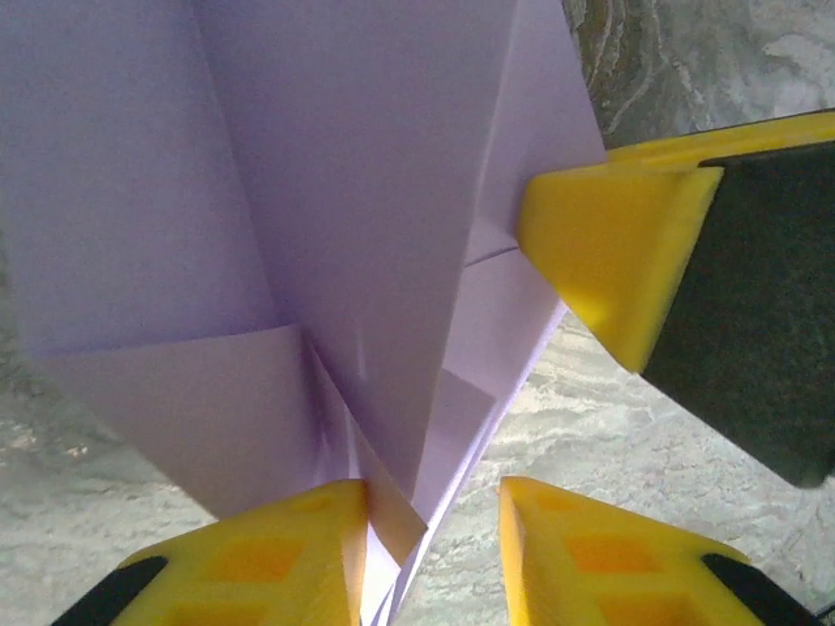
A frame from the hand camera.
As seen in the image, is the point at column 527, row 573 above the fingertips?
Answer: no
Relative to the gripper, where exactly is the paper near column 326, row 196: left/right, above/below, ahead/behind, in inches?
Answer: 0.7 in to the left, then 2.1 in up, then 0.7 in forward
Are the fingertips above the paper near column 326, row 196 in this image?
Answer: no
